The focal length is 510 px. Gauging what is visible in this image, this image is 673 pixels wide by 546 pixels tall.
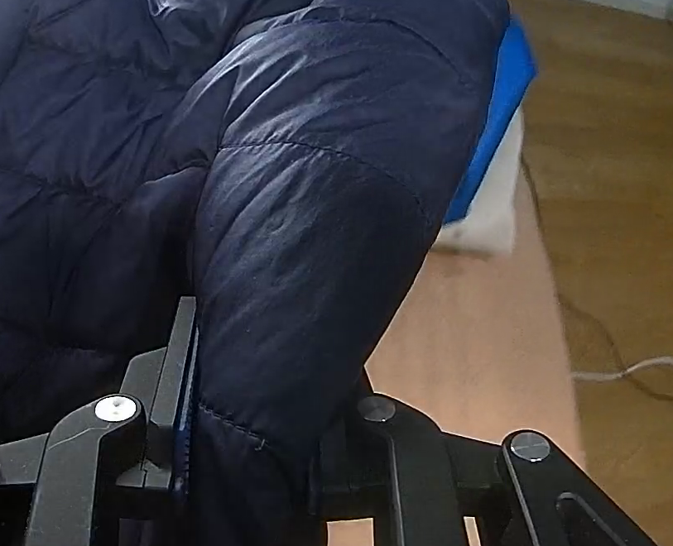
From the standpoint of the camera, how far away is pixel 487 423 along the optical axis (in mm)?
360

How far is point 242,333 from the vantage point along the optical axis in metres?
0.090

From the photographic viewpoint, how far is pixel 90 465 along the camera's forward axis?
0.208 ft

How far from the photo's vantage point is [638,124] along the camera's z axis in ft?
3.378

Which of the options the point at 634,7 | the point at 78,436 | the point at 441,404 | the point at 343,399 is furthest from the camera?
the point at 634,7

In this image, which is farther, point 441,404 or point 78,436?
point 441,404

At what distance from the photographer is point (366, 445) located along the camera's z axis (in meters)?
0.082

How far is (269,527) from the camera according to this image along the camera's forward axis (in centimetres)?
8.0

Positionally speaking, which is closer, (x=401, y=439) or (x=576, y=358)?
(x=401, y=439)

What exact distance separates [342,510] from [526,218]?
43.1 cm

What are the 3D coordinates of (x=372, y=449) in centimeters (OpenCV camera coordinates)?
(0.7, 2.9, 8.1)

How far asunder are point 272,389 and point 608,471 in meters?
0.731

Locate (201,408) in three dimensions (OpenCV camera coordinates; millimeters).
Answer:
(-23, 24, 85)

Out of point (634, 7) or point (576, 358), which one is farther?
point (634, 7)

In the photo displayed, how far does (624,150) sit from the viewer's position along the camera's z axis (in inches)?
38.33

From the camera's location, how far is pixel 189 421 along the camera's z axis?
0.081 meters

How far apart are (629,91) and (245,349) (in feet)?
4.462

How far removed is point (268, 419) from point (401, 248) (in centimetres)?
4.1

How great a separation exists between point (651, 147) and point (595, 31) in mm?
520

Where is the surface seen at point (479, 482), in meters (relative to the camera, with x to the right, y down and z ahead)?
(0.023, 0.033, 0.074)

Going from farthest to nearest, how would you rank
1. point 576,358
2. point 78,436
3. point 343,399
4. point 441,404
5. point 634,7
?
point 634,7 → point 576,358 → point 441,404 → point 343,399 → point 78,436

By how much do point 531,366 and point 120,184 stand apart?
340 mm

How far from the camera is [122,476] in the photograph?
0.224 ft
